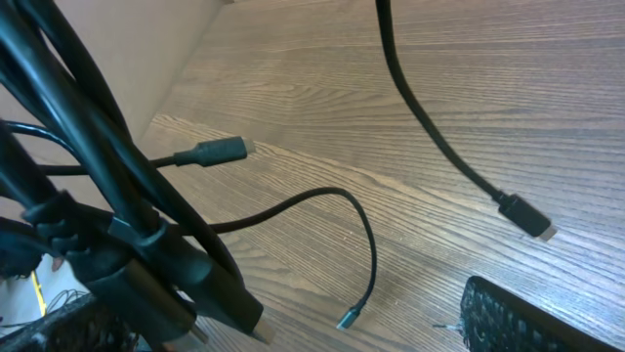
To grasp the small plug at <348, 319>, the jaws have to slide right.
The fingertips would draw even with the small plug at <348, 319> after a forward move of 18.7 cm.
